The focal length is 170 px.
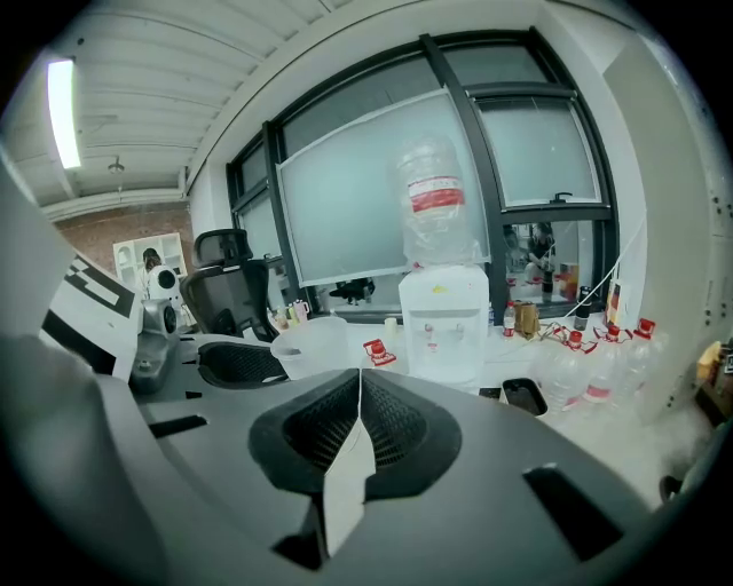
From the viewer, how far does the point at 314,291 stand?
1.762m

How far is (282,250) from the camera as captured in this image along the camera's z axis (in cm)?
152.5

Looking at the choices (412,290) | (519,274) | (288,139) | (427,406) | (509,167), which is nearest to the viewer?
(427,406)

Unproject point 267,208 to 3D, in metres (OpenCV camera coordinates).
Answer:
(-1.047, -0.857, 1.592)

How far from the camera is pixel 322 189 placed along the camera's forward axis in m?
1.286

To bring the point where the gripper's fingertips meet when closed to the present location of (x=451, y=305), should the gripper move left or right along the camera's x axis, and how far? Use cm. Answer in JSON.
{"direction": "right", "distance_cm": 28.7}

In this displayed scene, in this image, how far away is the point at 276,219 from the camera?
146.6 cm

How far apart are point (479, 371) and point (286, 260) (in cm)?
164.8

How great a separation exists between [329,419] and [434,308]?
54.8cm

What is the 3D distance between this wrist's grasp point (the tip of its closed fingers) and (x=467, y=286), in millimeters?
507

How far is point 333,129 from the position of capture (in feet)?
3.672

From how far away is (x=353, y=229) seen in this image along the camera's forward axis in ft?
4.189

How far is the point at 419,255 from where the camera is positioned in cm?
59.5

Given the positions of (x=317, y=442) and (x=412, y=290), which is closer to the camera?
(x=317, y=442)

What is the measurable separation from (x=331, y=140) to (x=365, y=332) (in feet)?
5.129

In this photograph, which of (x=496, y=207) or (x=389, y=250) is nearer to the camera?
(x=496, y=207)

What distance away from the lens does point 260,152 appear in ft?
4.926

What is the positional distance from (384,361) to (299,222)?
1373 millimetres

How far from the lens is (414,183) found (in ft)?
1.665

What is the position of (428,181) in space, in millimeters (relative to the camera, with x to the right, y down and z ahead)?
(199, -345, 481)

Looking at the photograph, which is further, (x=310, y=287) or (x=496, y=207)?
(x=310, y=287)

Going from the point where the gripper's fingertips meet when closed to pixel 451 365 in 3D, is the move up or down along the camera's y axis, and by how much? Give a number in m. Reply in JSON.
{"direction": "down", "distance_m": 0.254}

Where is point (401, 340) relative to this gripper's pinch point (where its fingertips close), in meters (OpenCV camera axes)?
(0.229, 0.269, 0.953)

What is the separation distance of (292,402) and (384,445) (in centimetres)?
5.7

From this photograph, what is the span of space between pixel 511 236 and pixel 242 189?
2852 mm

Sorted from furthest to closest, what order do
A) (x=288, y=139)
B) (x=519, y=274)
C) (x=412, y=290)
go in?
(x=288, y=139), (x=519, y=274), (x=412, y=290)

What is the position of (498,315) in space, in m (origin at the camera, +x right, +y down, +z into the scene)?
(0.837, 0.162, 0.934)
